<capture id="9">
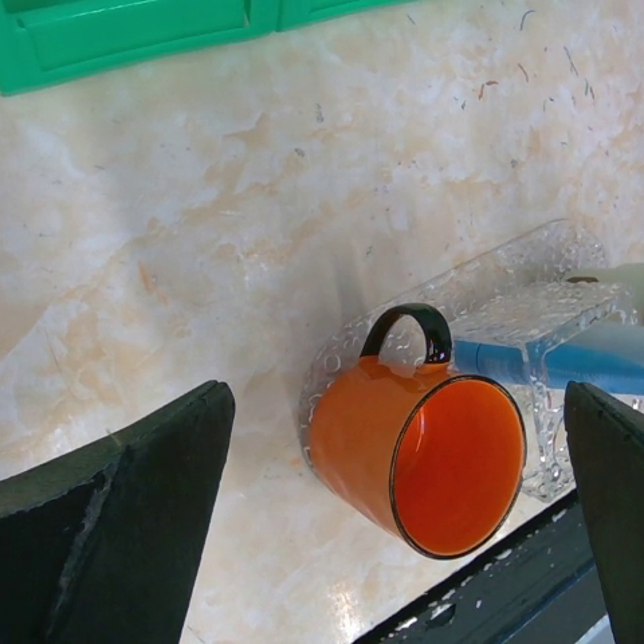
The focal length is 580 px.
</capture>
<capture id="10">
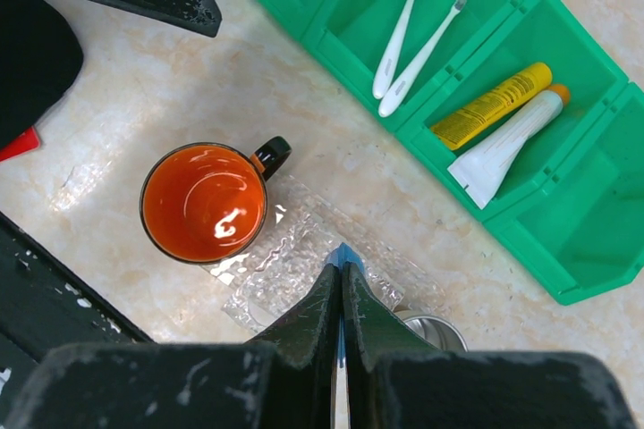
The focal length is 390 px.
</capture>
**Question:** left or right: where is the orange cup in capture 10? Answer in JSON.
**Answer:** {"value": "left"}

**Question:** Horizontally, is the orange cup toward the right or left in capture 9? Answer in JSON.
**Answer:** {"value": "right"}

